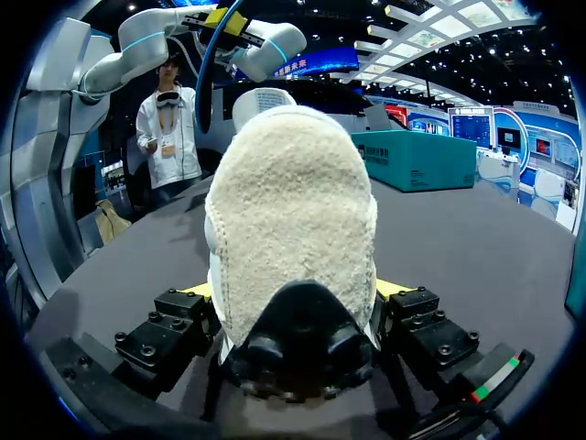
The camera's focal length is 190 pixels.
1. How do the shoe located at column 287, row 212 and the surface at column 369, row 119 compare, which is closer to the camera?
the shoe located at column 287, row 212
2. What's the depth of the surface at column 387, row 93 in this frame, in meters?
5.169 meters
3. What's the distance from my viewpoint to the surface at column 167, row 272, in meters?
0.172 meters
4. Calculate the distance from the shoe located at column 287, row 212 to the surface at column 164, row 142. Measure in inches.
50.9 inches
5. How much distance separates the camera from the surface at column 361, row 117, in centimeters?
243.2 centimeters
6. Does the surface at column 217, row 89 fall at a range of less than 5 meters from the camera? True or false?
true
